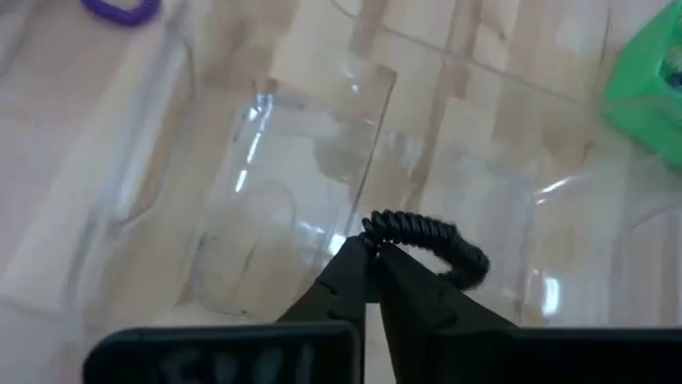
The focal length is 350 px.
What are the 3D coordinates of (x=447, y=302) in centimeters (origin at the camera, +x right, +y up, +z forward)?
(2.0, -2.1, 6.8)

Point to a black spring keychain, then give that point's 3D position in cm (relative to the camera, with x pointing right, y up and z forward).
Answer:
(432, 240), at (2.9, -1.5, 11.3)

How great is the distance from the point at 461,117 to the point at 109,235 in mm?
255

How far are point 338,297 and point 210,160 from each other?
0.18m

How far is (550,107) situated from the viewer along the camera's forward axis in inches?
11.54

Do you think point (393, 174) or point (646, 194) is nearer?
point (393, 174)

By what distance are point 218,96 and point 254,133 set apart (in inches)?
1.34

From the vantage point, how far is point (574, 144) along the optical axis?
0.29m

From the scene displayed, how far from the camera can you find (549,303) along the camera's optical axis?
25.9 centimetres

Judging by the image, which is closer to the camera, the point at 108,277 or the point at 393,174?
the point at 108,277

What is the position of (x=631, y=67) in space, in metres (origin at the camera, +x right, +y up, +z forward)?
(0.241, 0.107, 0.286)

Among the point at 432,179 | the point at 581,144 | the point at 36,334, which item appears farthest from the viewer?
the point at 581,144

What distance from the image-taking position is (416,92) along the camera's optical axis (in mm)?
265

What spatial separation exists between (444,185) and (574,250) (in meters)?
0.12

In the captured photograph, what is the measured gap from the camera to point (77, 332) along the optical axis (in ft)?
0.62

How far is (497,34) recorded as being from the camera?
11.55 inches

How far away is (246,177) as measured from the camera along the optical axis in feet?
0.73

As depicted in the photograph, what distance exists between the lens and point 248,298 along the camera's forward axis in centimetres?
21.1
